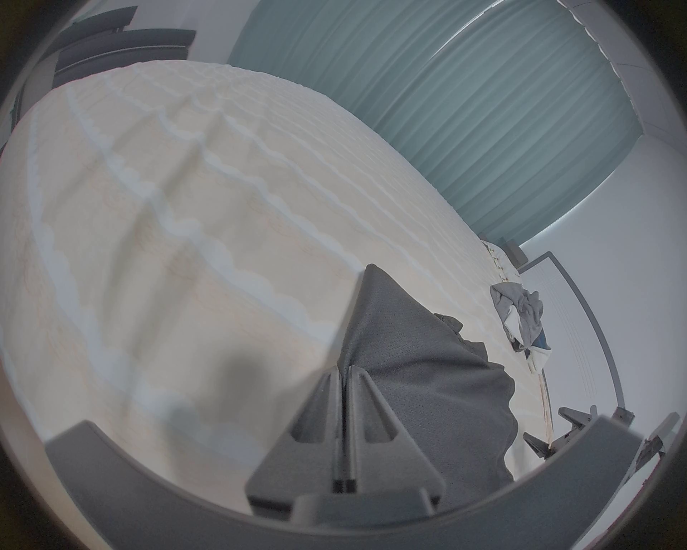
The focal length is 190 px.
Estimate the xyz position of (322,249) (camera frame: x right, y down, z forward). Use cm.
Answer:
(-1.7, -2.2, 15.6)

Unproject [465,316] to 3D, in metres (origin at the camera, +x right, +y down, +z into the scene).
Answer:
(0.203, 0.069, 0.269)

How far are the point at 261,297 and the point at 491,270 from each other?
1.056 m

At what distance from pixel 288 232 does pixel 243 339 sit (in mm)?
88

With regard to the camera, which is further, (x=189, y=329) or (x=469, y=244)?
(x=469, y=244)

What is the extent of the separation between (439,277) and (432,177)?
1.424 metres

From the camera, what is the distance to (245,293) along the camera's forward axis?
0.099 metres

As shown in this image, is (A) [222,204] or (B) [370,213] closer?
(A) [222,204]

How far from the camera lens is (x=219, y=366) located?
72 millimetres

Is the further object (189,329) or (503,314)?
(503,314)

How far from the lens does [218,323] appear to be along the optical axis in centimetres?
8.2

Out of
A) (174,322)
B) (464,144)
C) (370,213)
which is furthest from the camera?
(464,144)

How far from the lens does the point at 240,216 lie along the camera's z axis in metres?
0.122

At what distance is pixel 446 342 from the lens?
0.150 metres

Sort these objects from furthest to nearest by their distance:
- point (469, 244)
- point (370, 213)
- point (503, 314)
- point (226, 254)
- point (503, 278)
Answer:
point (503, 278) → point (469, 244) → point (503, 314) → point (370, 213) → point (226, 254)

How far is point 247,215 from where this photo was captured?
126 millimetres

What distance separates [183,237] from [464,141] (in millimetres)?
1708

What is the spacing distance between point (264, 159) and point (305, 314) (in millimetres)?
173

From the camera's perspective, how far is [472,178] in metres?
1.201

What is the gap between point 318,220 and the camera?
6.82 inches

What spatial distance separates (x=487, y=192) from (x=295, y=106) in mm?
1599

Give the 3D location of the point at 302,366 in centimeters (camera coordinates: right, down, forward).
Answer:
(-2.2, 5.1, 9.6)

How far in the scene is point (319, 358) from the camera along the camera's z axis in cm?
10.5
